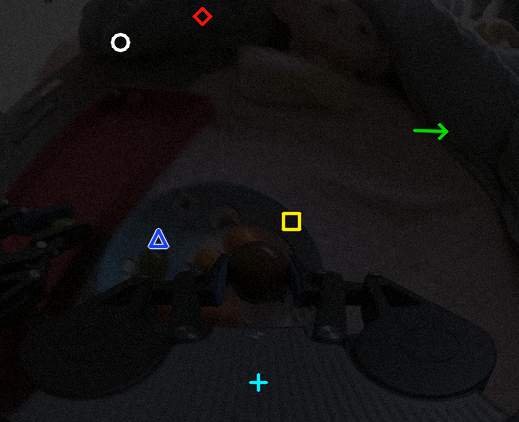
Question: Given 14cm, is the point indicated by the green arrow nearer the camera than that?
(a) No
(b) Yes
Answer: a

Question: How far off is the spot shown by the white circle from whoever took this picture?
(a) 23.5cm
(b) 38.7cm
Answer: b

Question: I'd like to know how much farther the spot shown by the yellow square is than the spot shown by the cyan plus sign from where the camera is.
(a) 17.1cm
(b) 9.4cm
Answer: a

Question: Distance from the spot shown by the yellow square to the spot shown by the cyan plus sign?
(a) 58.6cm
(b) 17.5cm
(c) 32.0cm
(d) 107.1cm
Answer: b

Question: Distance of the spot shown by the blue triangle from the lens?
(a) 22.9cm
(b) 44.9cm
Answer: a

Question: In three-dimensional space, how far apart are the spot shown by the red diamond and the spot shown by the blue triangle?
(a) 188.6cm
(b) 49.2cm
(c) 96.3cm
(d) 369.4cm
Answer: b

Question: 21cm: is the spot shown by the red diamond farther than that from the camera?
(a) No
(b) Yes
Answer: b

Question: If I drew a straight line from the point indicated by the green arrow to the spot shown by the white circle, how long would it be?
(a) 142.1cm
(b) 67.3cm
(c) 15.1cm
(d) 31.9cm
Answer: b

